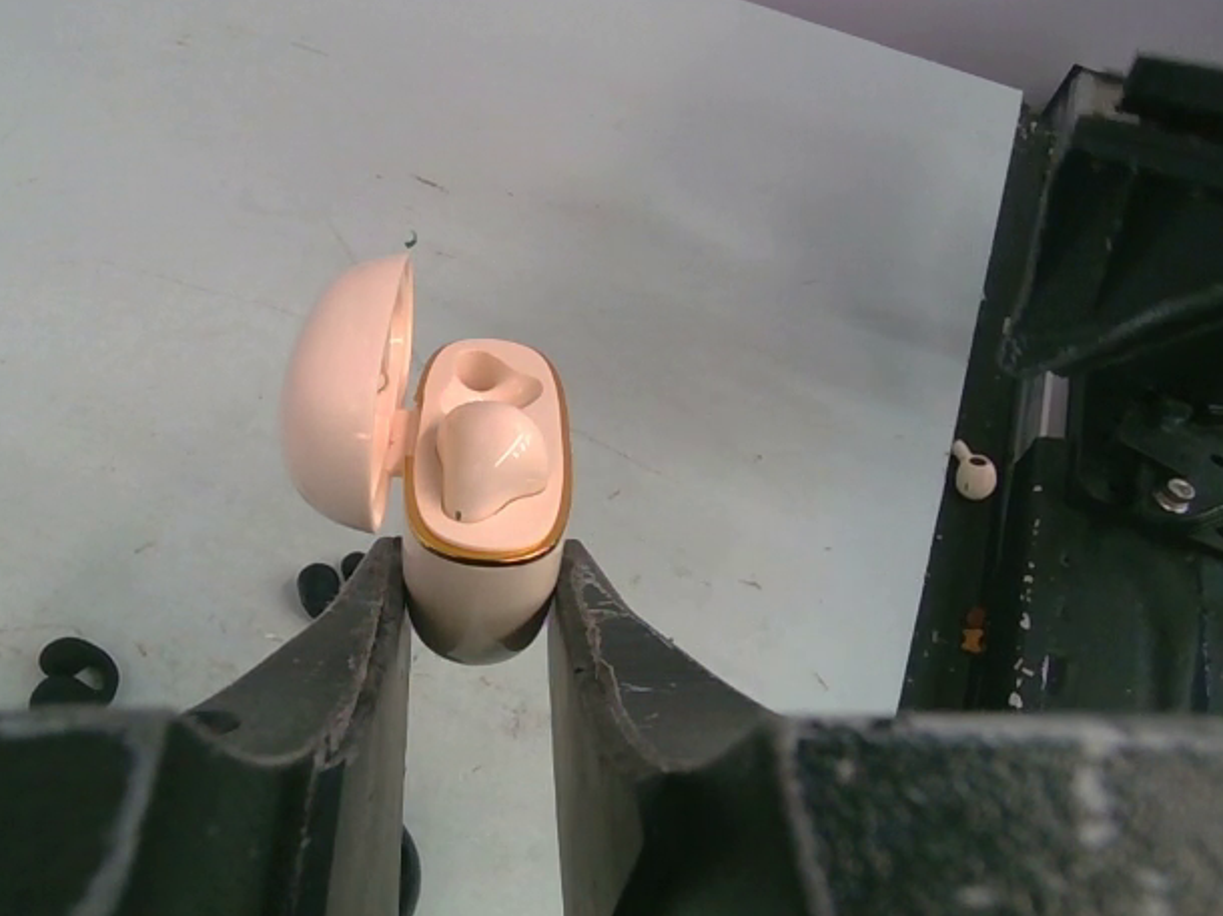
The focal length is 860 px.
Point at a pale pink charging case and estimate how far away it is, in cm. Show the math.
Pixel: (482, 596)
Edges: (319, 303), (555, 582)
Span in the image = √((555 - 319)² + (582 - 303)²) = 365 px
Real span ≈ 4.8 cm
Depth = focal length · real span / span in the image = 860 · 4.8 / 365 = 11.3 cm
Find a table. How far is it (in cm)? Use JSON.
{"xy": [49, 271], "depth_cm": 36.1}
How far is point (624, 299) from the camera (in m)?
0.390
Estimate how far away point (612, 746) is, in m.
0.070
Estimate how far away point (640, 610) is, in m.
0.292
